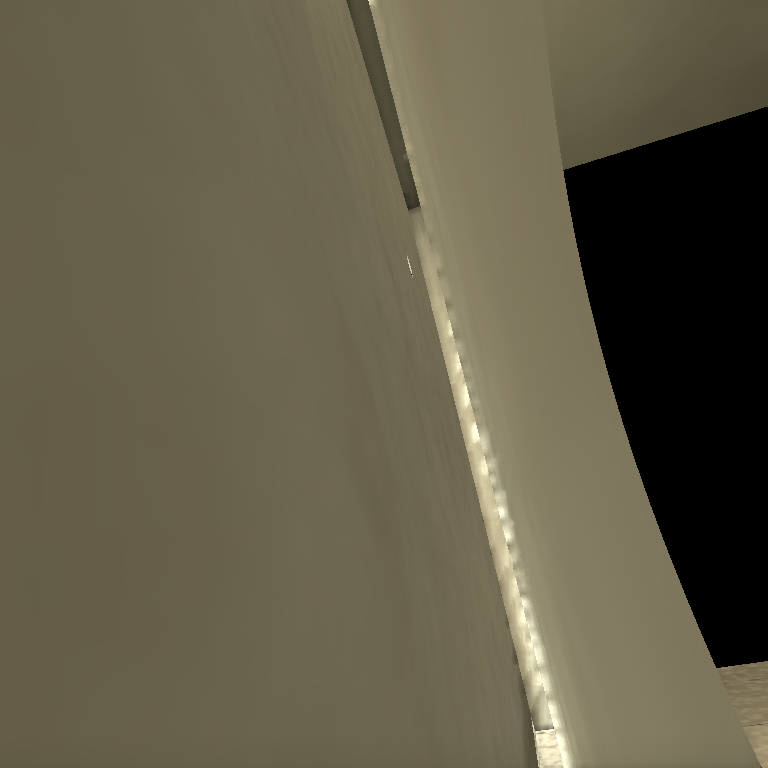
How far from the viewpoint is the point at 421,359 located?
4.153 ft

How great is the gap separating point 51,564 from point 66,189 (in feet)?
0.33

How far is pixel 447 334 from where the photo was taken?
10.875ft

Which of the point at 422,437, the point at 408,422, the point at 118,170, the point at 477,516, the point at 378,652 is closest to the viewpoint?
the point at 118,170

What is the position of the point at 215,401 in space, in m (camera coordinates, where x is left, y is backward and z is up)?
(0.066, -0.186, -0.007)

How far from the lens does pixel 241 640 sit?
0.16m

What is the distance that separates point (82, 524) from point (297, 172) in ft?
1.23

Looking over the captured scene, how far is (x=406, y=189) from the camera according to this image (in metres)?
3.49

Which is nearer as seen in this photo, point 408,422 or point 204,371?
point 204,371

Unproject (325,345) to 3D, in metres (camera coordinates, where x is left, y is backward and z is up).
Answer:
(0.045, -0.365, 0.029)

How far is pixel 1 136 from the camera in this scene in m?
0.12

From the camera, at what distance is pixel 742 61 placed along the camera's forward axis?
9.776ft

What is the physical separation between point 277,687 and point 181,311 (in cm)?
14.5

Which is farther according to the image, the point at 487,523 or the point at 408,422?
the point at 487,523

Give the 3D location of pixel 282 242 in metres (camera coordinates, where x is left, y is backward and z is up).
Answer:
(0.069, -0.323, 0.096)

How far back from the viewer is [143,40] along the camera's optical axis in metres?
0.20

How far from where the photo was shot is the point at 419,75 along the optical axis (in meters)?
0.08

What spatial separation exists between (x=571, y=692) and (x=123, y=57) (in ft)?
0.81

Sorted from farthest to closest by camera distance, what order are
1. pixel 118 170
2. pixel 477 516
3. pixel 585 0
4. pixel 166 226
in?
pixel 585 0, pixel 477 516, pixel 166 226, pixel 118 170

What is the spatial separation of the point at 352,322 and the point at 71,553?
0.40m

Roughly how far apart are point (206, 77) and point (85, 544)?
0.26 metres

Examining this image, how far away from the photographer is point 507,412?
0.07 m

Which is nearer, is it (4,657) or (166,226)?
(4,657)
